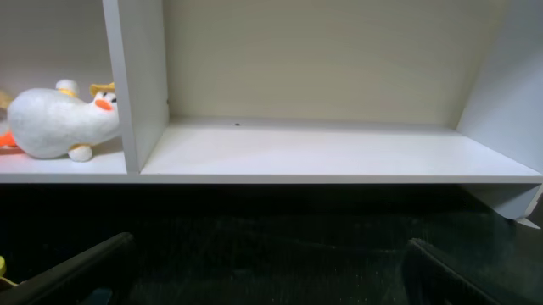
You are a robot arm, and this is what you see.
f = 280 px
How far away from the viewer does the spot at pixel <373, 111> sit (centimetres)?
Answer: 50.2 cm
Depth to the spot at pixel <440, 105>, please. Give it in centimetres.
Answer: 50.8 cm
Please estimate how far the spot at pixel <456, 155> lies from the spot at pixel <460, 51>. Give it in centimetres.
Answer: 19.0 cm
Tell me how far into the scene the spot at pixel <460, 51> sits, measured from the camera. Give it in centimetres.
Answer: 46.5 cm
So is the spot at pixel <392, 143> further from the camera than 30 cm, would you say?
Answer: yes
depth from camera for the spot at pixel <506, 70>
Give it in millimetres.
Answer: 433 mm
